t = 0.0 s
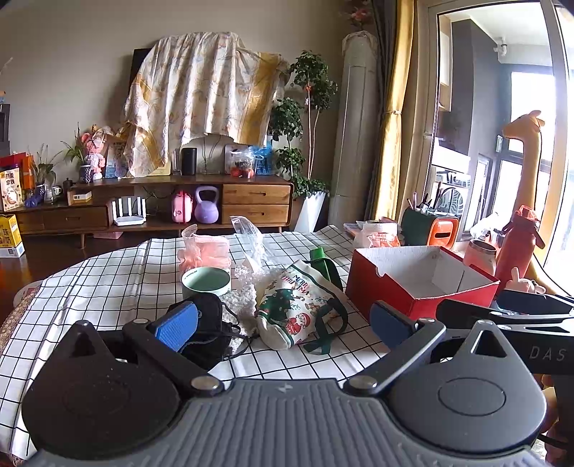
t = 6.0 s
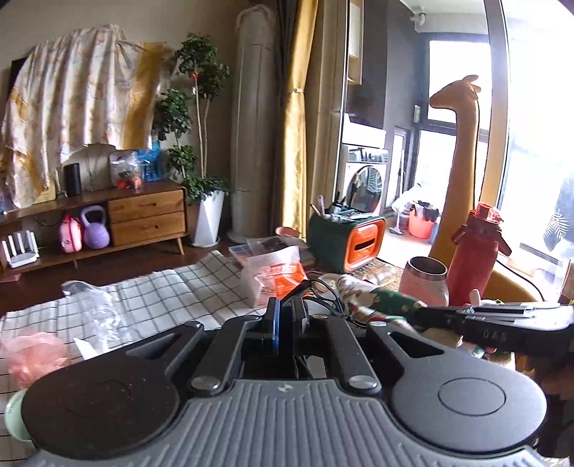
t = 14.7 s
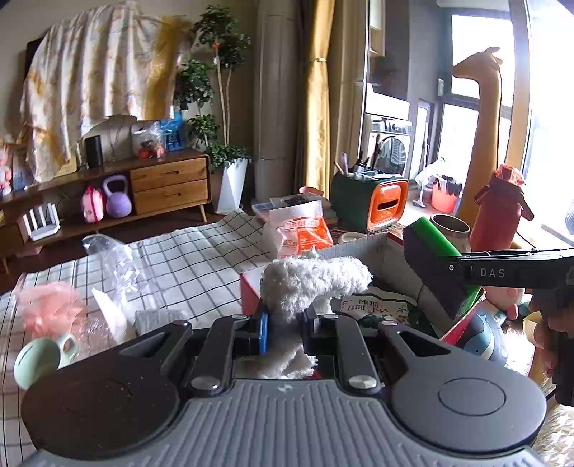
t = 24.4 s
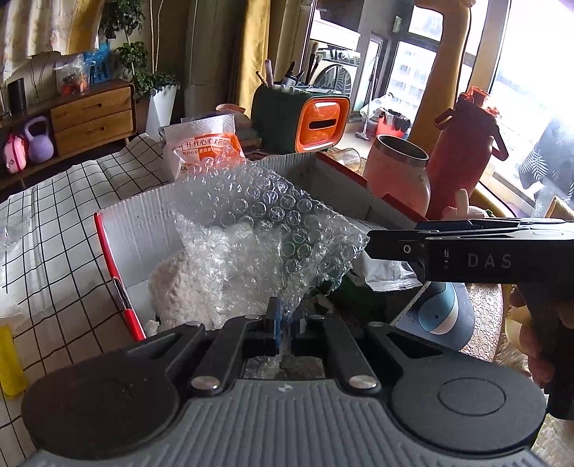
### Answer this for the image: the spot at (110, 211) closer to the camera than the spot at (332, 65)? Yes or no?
yes

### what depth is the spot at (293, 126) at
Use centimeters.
47.2

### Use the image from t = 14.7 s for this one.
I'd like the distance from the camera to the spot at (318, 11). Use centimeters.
120.4

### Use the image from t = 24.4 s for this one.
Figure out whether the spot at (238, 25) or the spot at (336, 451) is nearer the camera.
spot at (336, 451)

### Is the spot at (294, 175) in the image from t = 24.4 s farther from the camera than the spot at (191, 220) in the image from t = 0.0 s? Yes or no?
no

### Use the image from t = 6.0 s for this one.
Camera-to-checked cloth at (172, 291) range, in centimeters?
54.4

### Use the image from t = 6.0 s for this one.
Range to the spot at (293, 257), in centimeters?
55.6

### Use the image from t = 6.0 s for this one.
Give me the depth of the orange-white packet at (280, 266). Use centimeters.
52.8

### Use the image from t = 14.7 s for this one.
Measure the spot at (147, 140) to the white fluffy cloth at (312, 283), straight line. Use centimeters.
167.4

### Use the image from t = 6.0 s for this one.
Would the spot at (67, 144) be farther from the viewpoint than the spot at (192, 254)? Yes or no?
no

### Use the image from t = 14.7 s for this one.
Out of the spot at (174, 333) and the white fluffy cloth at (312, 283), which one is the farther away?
white fluffy cloth at (312, 283)

